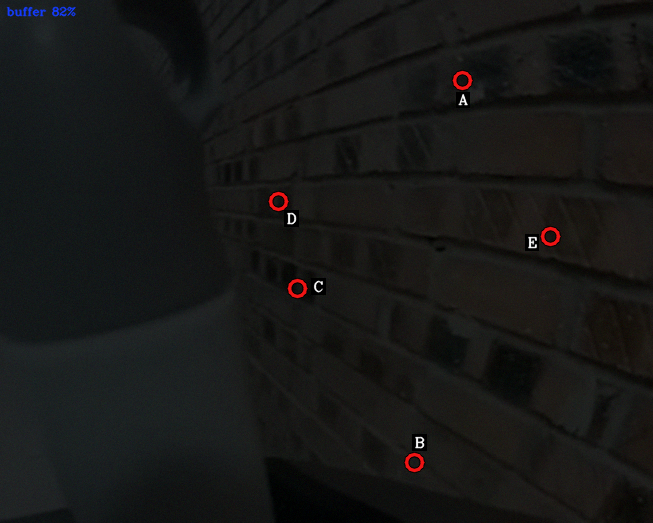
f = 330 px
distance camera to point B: 333 mm
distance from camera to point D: 533 mm
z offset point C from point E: 274 mm
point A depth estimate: 271 mm
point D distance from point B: 417 mm
